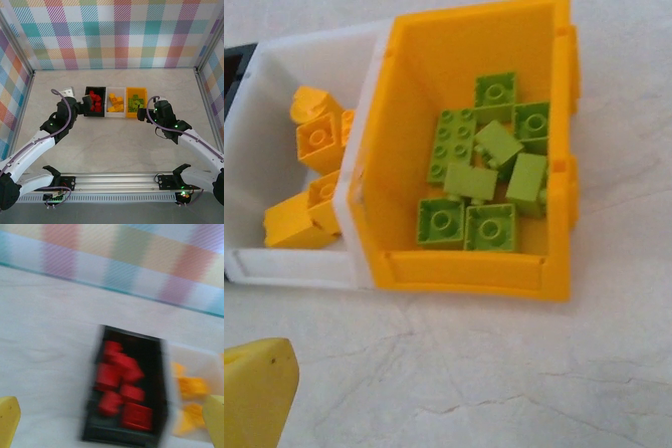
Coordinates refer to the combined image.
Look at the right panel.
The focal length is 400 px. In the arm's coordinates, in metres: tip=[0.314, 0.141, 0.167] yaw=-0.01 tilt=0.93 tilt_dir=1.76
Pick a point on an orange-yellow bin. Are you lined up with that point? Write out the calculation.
Orange-yellow bin: pixel (470, 272)
Spot straight below the gripper: (561, 380)
Gap right in the picture ≈ -0.043 m
Gap up in the picture ≈ 0.057 m
Picture right, in the arm's axes = (cos(yaw), sin(yaw)) = (cos(-0.01), sin(-0.01)) = (1.000, -0.010)
Picture up, in the arm's axes = (-sin(yaw), cos(yaw)) = (0.010, 1.000)
Move = gap right × picture right + gap up × picture up = -0.043 × (1.000, -0.010) + 0.057 × (0.010, 1.000) = (-0.042, 0.057) m
Goal = tip + move = (0.314, 0.141) + (-0.042, 0.057) = (0.272, 0.198) m
Length of the move = √((-0.042)² + 0.057²) = 0.071 m
Lined up (within 0.02 m)? 0.071 ≥ 0.02, so no
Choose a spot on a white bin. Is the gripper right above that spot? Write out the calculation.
White bin: pixel (289, 267)
Spot straight below the gripper: (561, 380)
Gap right in the picture ≈ -0.169 m
Gap up in the picture ≈ 0.069 m
Picture right, in the arm's axes = (cos(yaw), sin(yaw)) = (cos(-0.01), sin(-0.01)) = (1.000, -0.010)
Picture up, in the arm's axes = (-sin(yaw), cos(yaw)) = (0.010, 1.000)
Move = gap right × picture right + gap up × picture up = -0.169 × (1.000, -0.010) + 0.069 × (0.010, 1.000) = (-0.168, 0.071) m
Goal = tip + move = (0.314, 0.141) + (-0.168, 0.071) = (0.146, 0.212) m
Length of the move = √((-0.168)² + 0.071²) = 0.182 m
Lined up (within 0.02 m)? 0.182 ≥ 0.02, so no
